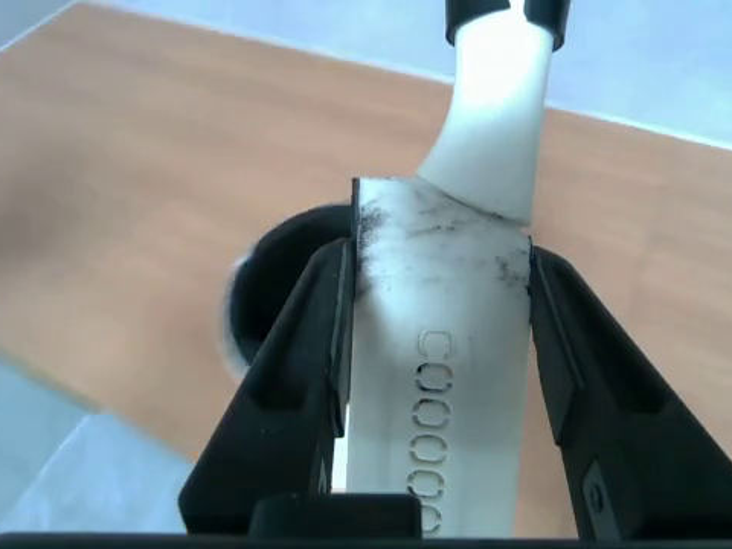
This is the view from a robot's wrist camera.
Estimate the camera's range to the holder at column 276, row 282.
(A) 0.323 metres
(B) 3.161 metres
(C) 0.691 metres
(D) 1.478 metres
A
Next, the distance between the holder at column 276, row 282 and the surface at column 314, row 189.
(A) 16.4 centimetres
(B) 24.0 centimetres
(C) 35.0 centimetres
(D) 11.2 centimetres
C
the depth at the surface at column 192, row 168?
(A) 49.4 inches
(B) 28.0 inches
B
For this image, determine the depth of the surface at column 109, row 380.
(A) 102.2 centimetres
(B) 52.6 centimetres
B
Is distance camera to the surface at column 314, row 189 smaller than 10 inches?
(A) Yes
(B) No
B
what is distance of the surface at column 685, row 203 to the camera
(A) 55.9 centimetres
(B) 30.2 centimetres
A
